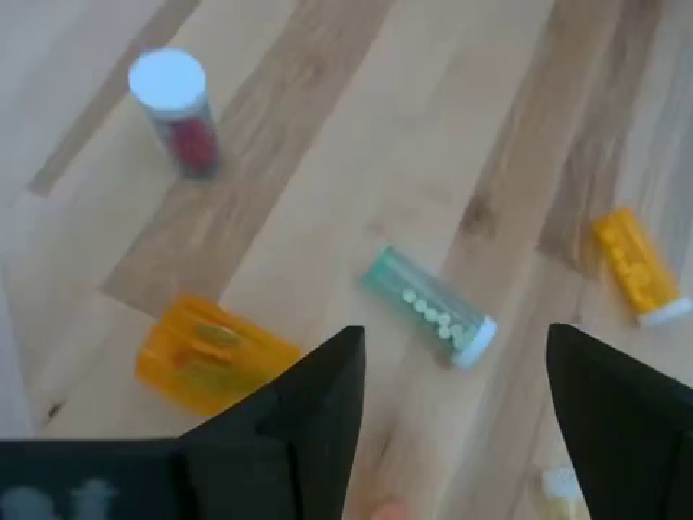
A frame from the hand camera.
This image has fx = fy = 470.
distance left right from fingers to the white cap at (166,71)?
9.7 cm left

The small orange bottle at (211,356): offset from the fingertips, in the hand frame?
8.7 cm left, then 4.6 cm down, then 6.9 cm forward

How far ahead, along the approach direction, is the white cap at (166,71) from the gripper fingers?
9.0 cm

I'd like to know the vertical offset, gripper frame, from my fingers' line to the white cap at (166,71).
6.1 cm up

